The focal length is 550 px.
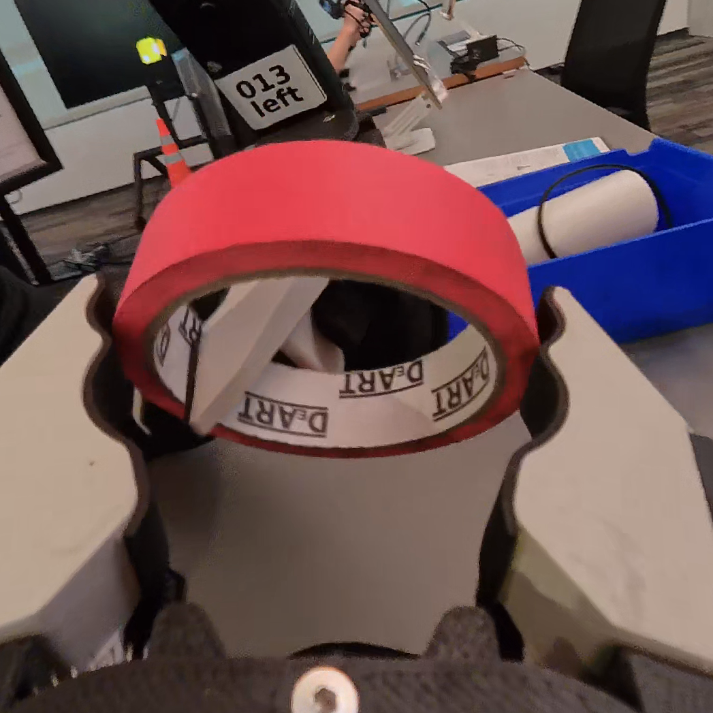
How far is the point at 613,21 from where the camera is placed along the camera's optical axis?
4.806 ft

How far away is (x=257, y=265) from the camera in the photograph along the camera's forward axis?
0.09 meters

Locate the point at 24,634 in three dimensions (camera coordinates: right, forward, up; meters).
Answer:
(-0.036, 0.058, -0.029)

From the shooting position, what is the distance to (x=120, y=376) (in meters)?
0.10

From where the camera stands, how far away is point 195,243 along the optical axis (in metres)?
0.10

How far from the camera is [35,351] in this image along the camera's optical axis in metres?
0.10

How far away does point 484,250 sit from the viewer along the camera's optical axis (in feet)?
0.34

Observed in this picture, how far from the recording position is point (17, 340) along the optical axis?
41.3cm

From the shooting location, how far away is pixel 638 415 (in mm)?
92

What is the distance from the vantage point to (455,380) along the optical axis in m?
0.15
